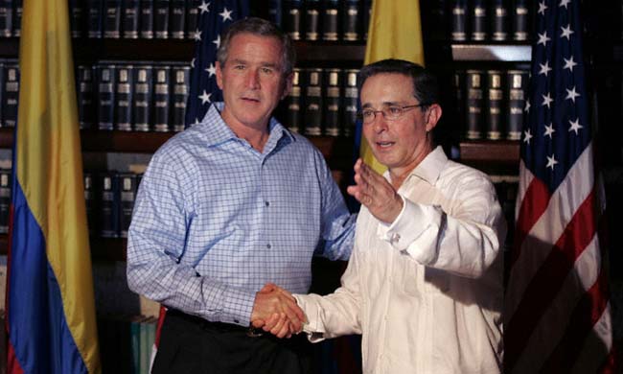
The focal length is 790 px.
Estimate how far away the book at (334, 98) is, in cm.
356.1
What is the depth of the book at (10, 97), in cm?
377.9
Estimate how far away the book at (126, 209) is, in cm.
373.6
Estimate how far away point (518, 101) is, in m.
3.492
